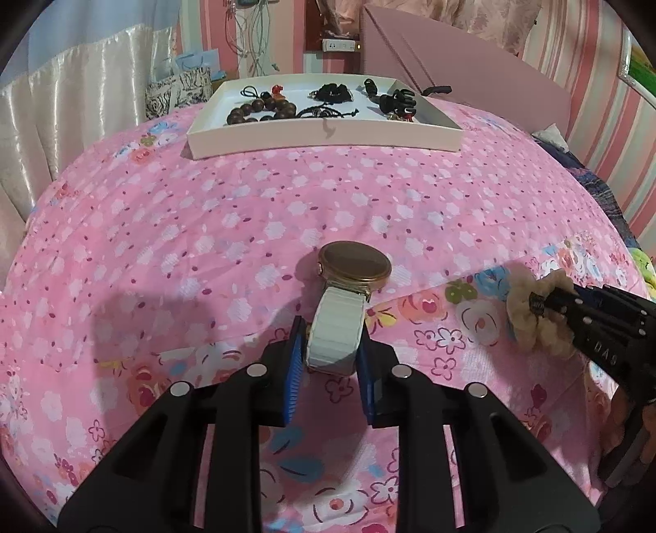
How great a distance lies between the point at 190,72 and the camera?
50.2cm

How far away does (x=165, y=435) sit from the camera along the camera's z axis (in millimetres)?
43

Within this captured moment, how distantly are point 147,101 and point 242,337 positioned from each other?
79.0cm

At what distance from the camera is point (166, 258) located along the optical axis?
0.16 m

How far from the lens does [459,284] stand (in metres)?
0.16

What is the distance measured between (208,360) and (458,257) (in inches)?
7.04

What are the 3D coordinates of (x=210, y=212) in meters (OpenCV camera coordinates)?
(-0.095, -0.039, 0.187)

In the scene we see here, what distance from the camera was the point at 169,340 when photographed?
0.12 meters

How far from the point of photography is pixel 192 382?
0.361ft

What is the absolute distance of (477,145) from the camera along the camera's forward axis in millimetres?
299

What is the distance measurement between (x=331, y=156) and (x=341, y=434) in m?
0.24

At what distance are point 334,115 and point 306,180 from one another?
0.13 metres

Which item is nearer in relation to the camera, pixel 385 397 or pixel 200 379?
pixel 385 397

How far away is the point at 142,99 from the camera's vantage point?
1.284 feet

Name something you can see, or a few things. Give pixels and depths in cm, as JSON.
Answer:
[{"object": "watch", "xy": [346, 301], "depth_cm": 11.5}, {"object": "tray", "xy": [324, 141], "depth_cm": 25.3}]

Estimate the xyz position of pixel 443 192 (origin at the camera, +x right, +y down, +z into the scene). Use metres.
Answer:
(0.112, -0.066, 0.221)

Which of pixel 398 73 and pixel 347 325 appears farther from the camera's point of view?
pixel 398 73

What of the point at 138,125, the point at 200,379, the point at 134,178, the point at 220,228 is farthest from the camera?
the point at 138,125
